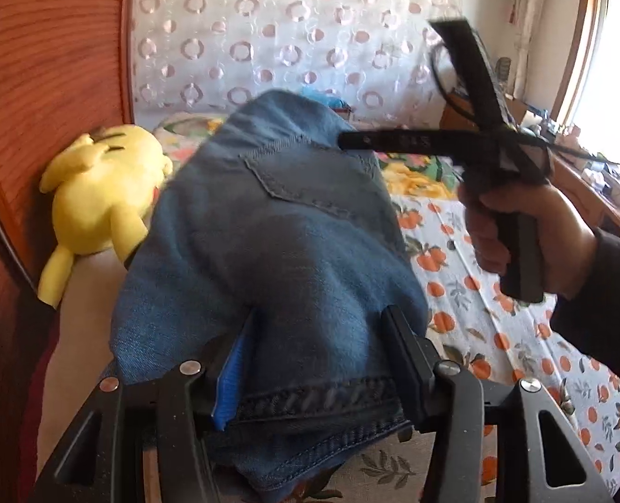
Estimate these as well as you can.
Q: The spot at pixel 299,20 — depth?
A: 136.0 cm
Q: From the camera, how far is the spot at pixel 501,211?
A: 16.7 cm
Q: Estimate how far from the lens the spot at pixel 117,343 is.
A: 10.3 cm
Q: Can you tell how much farther the camera is from the spot at pixel 244,86 than from the spot at pixel 242,233?
A: 147.2 cm
Q: What is the Euclidean distance between the spot at pixel 103,235 and the spot at pixel 242,233?
A: 41.8 cm
Q: Looking at this photo, would you say the spot at pixel 103,235 is nearer to the camera than the spot at pixel 321,97?
A: yep
